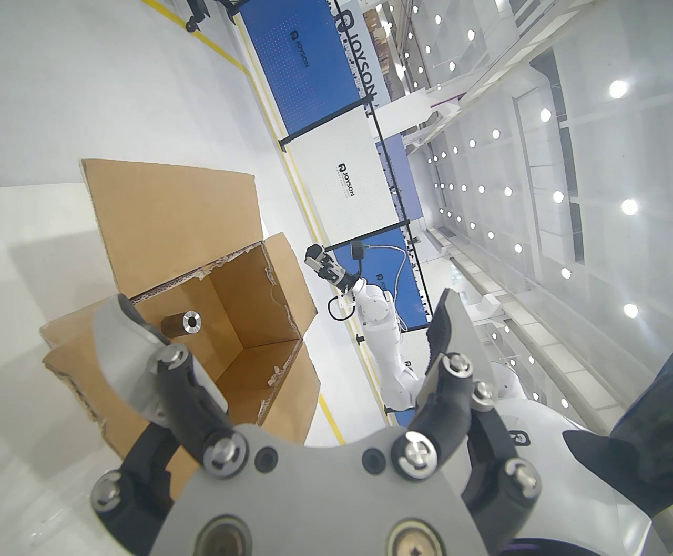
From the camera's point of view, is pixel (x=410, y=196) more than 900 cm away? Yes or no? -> no
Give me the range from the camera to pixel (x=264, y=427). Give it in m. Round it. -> 0.35 m
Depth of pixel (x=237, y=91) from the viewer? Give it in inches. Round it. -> 92 in
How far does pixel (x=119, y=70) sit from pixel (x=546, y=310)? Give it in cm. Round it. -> 773 cm
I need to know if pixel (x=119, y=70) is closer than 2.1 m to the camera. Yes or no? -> yes
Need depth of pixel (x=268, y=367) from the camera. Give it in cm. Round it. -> 48 cm
